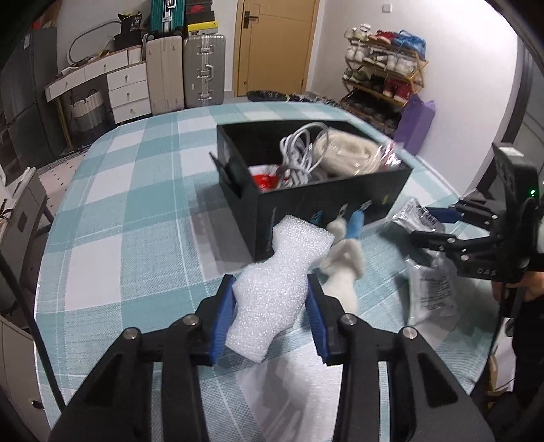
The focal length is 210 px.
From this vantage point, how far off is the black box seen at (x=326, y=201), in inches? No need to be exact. around 6 inches
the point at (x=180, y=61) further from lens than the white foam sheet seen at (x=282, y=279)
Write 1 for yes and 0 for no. 1
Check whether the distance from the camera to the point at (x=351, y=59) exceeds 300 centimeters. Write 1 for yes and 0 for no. 0
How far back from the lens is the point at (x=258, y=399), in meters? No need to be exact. around 0.10 meters
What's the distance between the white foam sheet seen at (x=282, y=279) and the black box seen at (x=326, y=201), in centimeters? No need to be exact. around 7 centimeters
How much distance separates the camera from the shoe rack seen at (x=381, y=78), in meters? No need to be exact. around 1.15 meters
